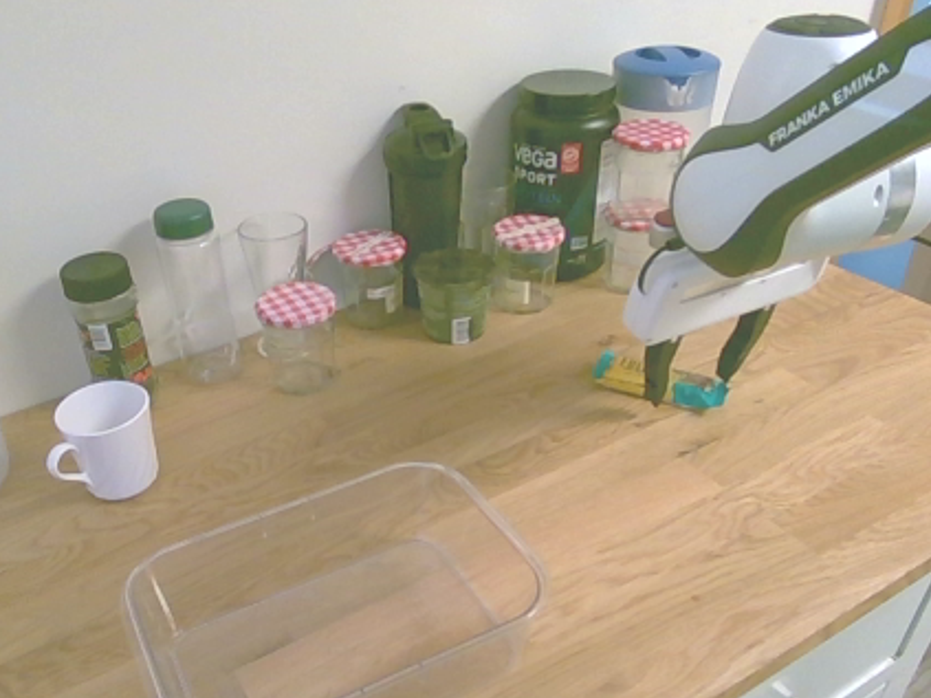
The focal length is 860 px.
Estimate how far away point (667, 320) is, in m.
0.728
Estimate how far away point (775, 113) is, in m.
0.508
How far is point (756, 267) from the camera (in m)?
0.564
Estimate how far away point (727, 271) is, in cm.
57.7
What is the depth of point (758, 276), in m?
0.744
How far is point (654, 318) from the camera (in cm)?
71.8
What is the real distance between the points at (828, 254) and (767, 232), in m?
0.076
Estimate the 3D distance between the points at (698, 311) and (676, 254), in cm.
6.5
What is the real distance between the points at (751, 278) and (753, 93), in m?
0.175
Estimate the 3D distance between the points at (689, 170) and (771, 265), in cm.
8.3
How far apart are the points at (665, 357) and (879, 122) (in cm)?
34.2
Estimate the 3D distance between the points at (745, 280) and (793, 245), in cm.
19.4
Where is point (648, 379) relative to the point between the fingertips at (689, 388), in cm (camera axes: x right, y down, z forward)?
-5.0, -0.7, -2.6
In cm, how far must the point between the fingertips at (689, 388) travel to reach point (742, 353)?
5.8
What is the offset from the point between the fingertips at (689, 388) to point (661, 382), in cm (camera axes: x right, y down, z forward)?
-4.5, -0.4, -4.8
